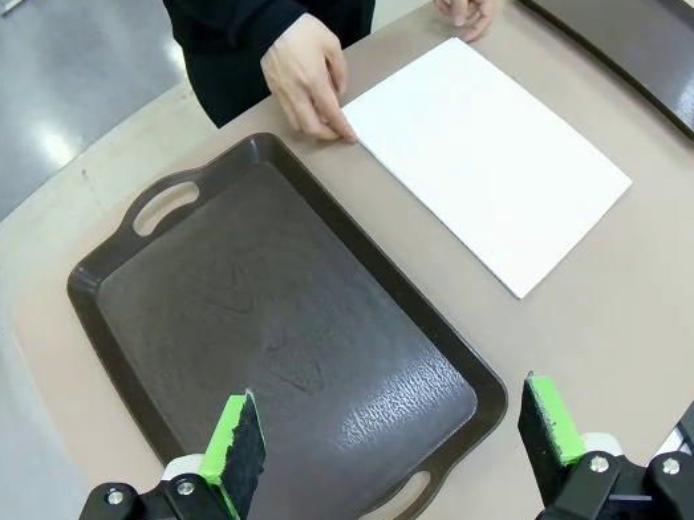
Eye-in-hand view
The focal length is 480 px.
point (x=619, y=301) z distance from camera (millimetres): 448
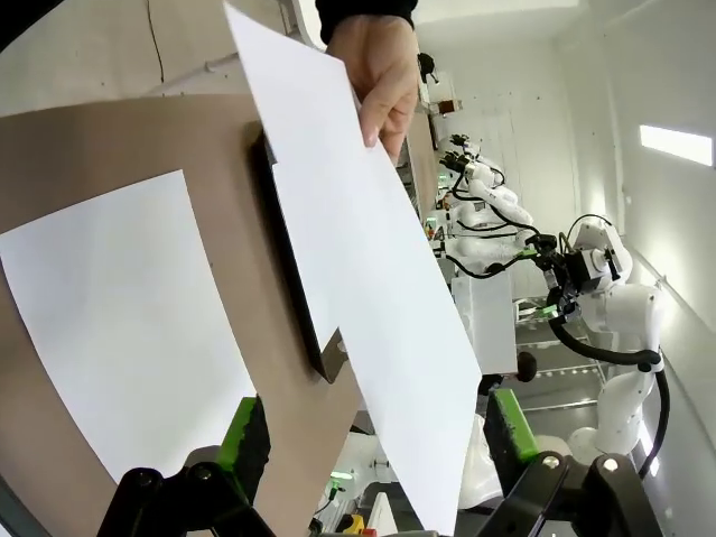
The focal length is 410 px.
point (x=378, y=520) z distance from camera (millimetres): 1069
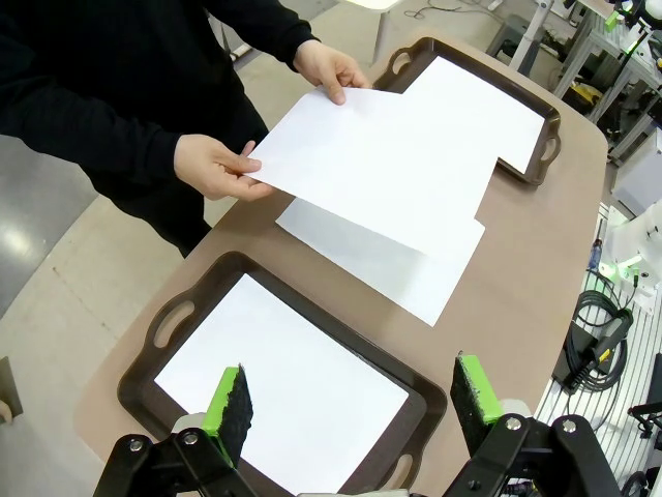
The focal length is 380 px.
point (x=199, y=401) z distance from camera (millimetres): 471
